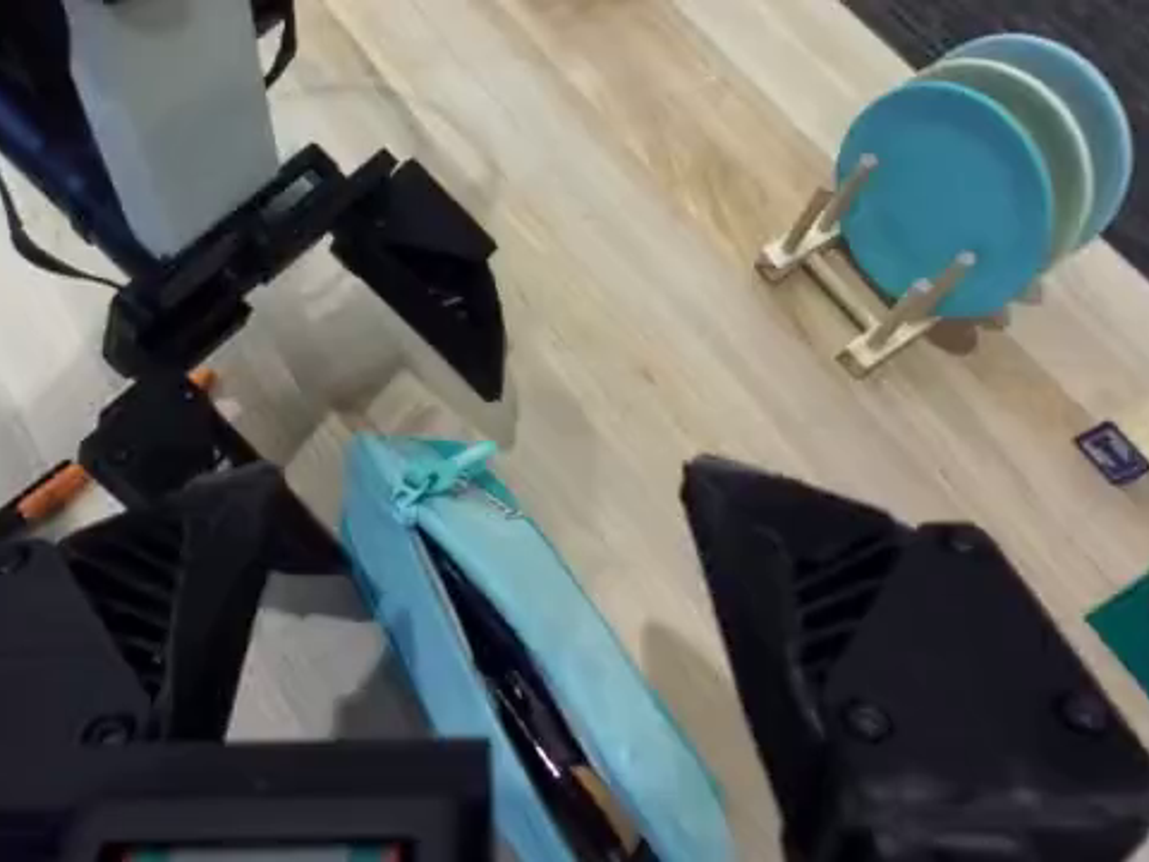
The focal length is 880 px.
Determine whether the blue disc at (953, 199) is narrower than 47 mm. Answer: no
